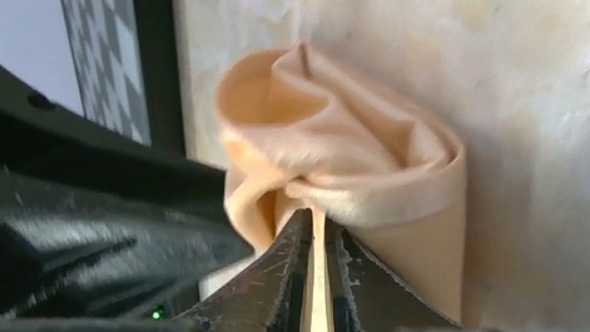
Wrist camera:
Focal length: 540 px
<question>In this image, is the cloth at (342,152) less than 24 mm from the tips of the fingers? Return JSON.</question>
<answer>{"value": false}</answer>
